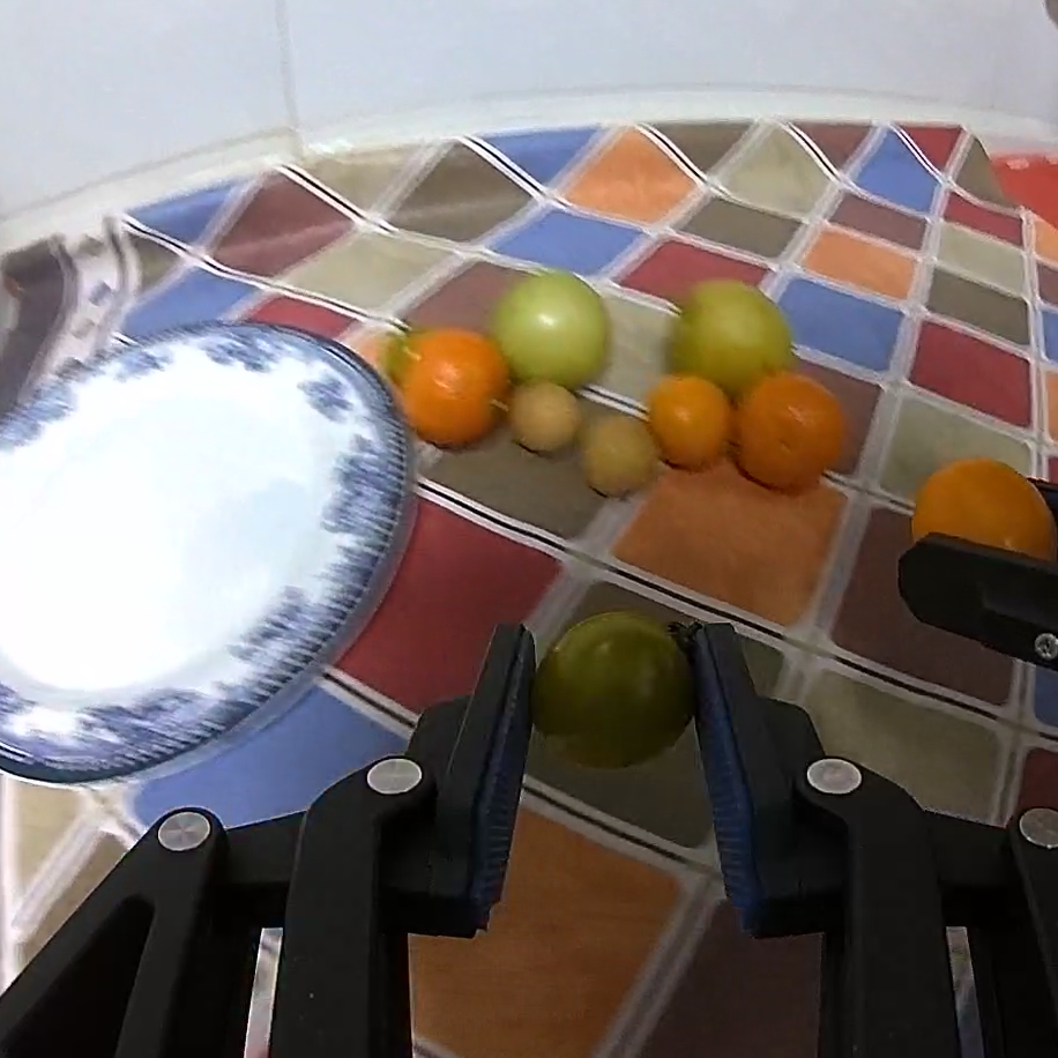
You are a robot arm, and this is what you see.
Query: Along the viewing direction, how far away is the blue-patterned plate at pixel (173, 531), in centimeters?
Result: It's roughly 22.3 centimeters from the lens.
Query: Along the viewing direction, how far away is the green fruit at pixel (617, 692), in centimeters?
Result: It's roughly 10.6 centimeters from the lens.
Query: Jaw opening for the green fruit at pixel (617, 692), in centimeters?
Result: It measures about 2.7 centimeters.
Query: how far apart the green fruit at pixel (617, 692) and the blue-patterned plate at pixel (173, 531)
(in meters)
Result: Just about 0.199 meters.
